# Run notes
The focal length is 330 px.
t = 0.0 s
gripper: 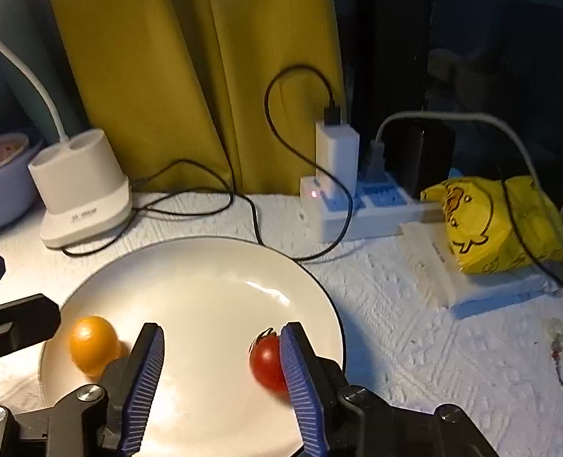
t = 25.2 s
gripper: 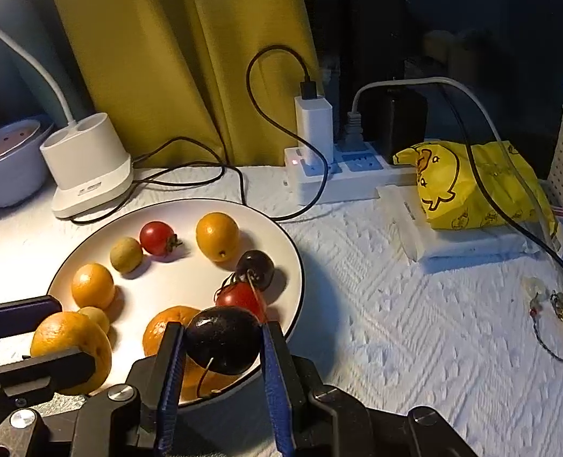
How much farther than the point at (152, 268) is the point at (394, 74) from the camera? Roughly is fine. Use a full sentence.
Along the optical axis, the point at (394, 74) lies beyond the point at (152, 268) by 9 centimetres.
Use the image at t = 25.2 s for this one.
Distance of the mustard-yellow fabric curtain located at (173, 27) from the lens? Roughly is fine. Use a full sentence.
Measured from the camera, the mustard-yellow fabric curtain located at (173, 27) is 26 centimetres away.
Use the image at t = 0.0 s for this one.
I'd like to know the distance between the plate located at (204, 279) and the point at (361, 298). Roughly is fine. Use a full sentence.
Taking depth into account, the plate located at (204, 279) and the point at (361, 298) are 11 centimetres apart.
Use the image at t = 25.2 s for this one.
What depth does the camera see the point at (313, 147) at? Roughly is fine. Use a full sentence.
The range from the camera to the point at (313, 147) is 29 centimetres.
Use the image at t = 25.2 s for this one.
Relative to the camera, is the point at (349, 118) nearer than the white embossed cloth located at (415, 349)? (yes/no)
No.
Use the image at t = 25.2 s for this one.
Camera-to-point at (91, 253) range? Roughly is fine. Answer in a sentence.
The distance between the camera and the point at (91, 253) comes out to 23 centimetres.
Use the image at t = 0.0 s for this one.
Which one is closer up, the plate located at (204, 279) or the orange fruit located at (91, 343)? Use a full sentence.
Of the plate located at (204, 279) and the orange fruit located at (91, 343), the shallower in depth is the orange fruit.
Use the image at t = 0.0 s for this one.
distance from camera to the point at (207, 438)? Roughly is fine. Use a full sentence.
From where the picture was taken, the point at (207, 438) is about 15 centimetres away.
